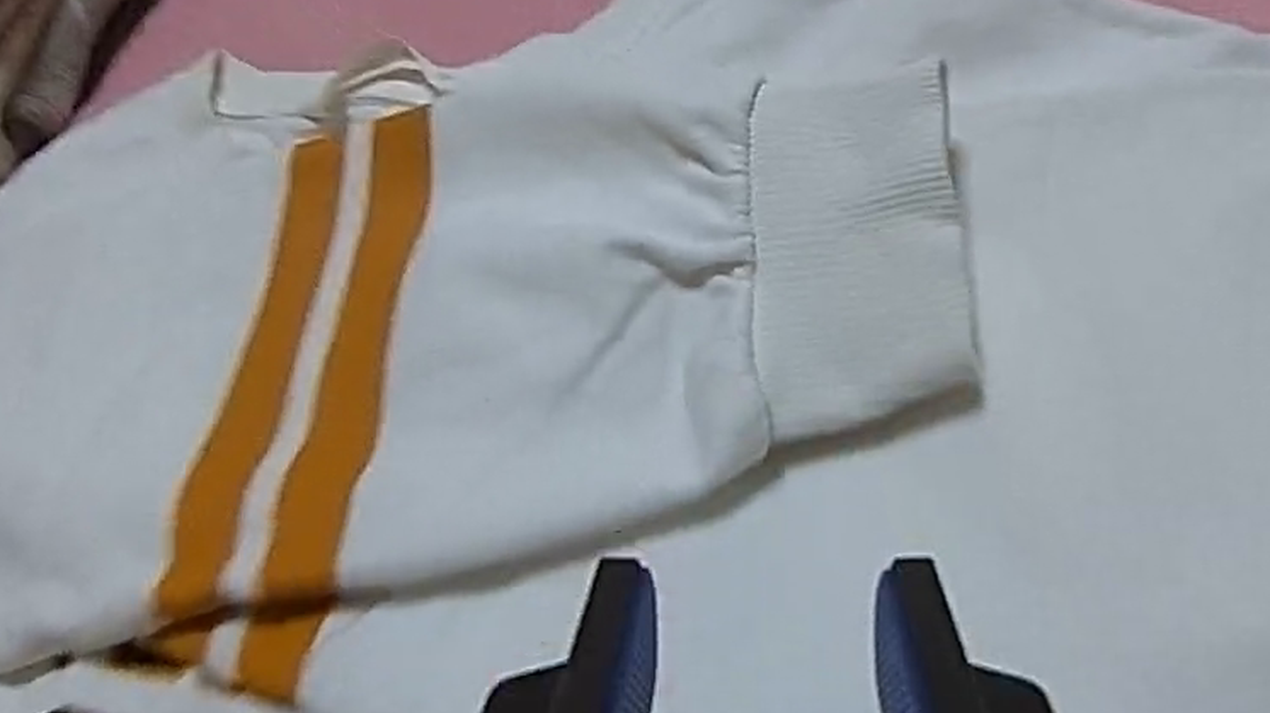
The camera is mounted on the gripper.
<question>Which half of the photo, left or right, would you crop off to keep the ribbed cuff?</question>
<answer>left</answer>
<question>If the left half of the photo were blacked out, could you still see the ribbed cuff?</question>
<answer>yes</answer>
